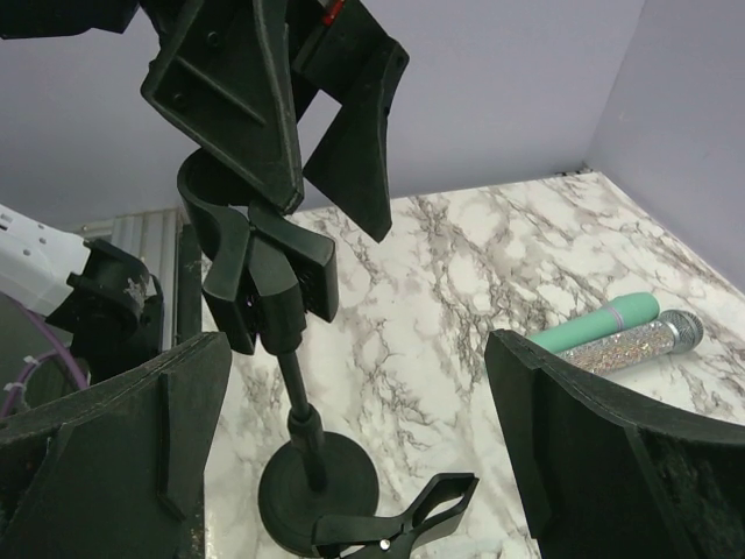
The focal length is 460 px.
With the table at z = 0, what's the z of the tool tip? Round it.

The tips are 32 cm up.

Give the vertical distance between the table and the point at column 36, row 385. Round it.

It's 0 cm up.

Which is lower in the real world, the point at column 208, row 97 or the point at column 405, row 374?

The point at column 405, row 374 is lower.

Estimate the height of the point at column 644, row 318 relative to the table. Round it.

It's 3 cm up.

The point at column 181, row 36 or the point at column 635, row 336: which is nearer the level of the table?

The point at column 635, row 336 is lower.

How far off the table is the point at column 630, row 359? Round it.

It's 3 cm up.

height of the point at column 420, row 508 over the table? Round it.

Its height is 23 cm.

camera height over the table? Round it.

It's 44 cm up.

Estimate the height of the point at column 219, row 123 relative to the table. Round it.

Its height is 34 cm.

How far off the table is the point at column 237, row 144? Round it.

It's 34 cm up.

